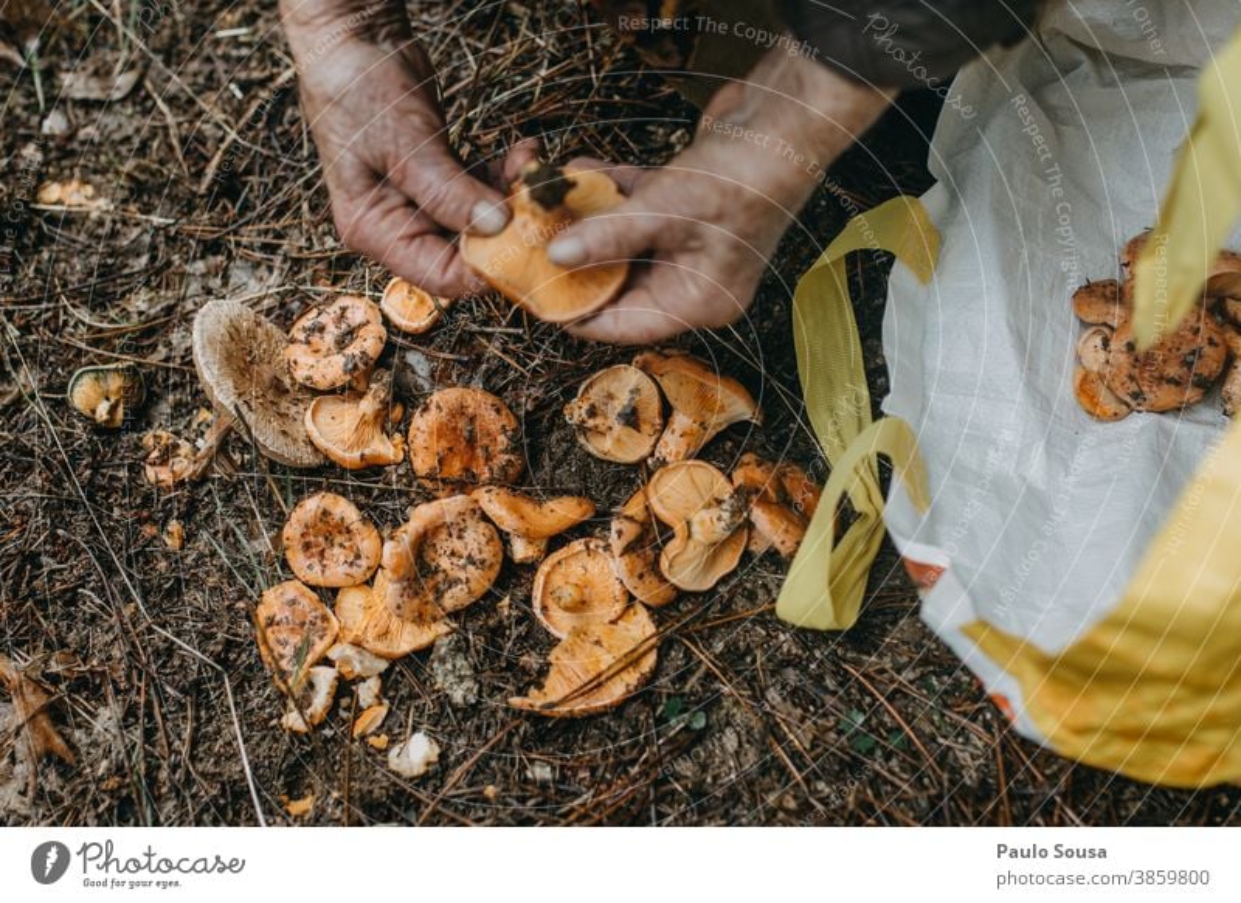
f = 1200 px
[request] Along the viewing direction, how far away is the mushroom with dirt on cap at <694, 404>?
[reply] 58.3 centimetres
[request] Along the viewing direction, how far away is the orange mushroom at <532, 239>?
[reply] 52.5 centimetres
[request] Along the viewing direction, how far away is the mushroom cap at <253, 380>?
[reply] 59.1 centimetres
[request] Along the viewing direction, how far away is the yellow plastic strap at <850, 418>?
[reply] 59.5 centimetres
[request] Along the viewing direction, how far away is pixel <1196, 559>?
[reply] 52.3 centimetres
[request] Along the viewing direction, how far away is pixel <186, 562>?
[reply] 60.5 centimetres
